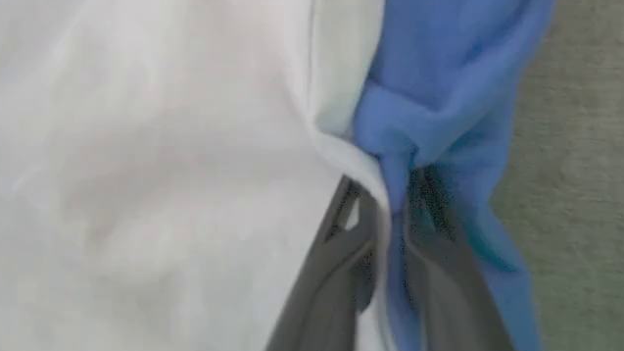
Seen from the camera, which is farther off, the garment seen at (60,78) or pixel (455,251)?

The garment seen at (60,78)

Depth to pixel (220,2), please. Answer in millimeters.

139 millimeters

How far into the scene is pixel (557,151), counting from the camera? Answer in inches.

4.5 inches

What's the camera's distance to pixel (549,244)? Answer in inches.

4.6 inches

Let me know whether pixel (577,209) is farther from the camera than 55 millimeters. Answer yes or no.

Yes

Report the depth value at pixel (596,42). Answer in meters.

0.112 meters

